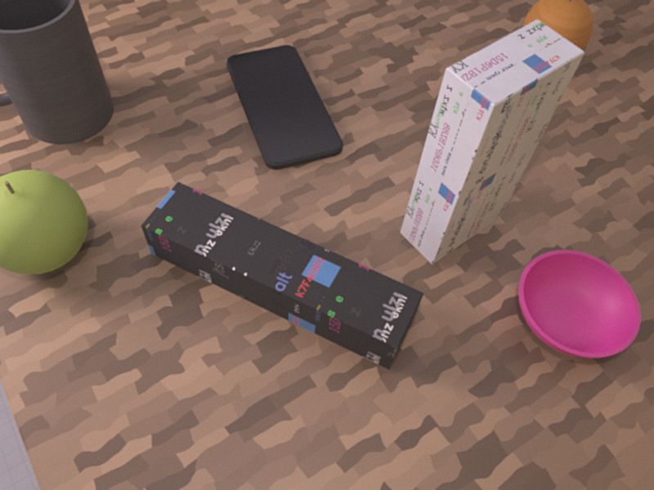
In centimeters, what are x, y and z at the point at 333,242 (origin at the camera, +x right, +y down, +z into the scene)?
(0.5, -0.2, 45.7)

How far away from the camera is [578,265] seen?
1.431ft

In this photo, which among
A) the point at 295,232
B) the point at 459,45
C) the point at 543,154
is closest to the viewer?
the point at 295,232

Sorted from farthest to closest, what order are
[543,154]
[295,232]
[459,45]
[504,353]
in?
[459,45] → [543,154] → [295,232] → [504,353]

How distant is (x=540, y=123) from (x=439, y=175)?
73 mm

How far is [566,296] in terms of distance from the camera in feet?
1.437

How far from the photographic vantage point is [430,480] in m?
0.366

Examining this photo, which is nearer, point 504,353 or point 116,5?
point 504,353

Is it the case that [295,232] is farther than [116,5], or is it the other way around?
[116,5]

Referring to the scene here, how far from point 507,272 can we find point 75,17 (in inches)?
14.56

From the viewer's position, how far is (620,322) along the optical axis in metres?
0.416

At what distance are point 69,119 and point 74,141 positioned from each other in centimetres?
2.5

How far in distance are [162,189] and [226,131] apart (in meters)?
0.080

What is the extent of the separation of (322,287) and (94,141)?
0.250 meters

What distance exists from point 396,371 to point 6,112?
397mm

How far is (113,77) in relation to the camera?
543 millimetres

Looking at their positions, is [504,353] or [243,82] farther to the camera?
[243,82]

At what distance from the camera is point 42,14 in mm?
474

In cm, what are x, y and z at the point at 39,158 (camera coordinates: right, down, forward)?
(-23.6, -7.1, 48.7)

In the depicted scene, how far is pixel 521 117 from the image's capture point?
35.1cm

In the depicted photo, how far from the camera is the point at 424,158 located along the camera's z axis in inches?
15.29

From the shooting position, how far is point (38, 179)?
397 millimetres

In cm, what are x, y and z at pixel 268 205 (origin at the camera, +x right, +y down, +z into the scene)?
(-4.7, -3.2, 47.4)
